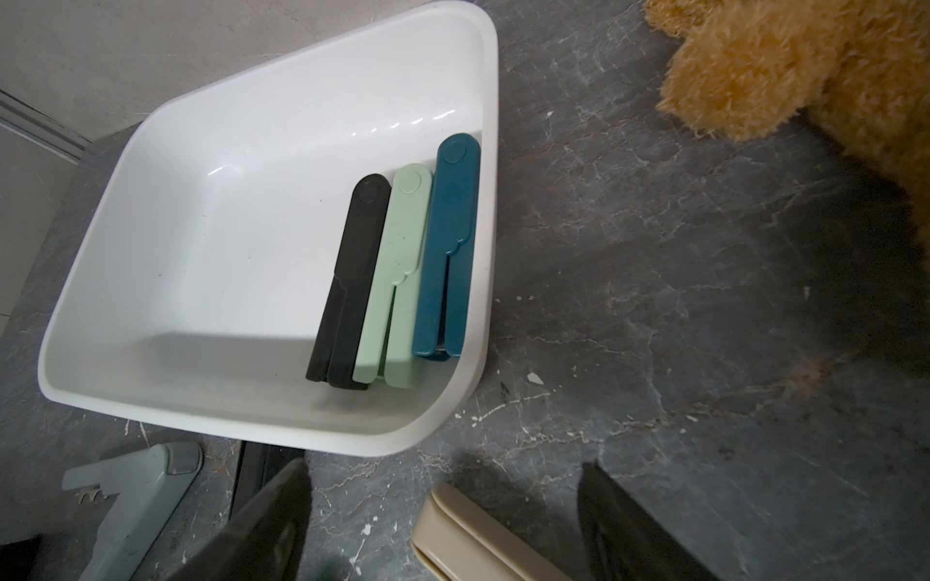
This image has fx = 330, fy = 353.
Looking through the wrist camera, the vertical separation between the gripper's forward line and the beige pliers at (467, 538) is 0.074 m down.
Measured left/right from the fingertips, the beige pliers at (467, 538) sit 0.008 m to the right.
For the fingertips to be even with the beige pliers at (467, 538), the arm must advance 0.024 m.
The lateral move that lines the hand up with the storage box at (100, 282) is 0.292 m to the left.
Along where the gripper points, the separation between its tips and the storage box at (100, 282) is 0.181 m.
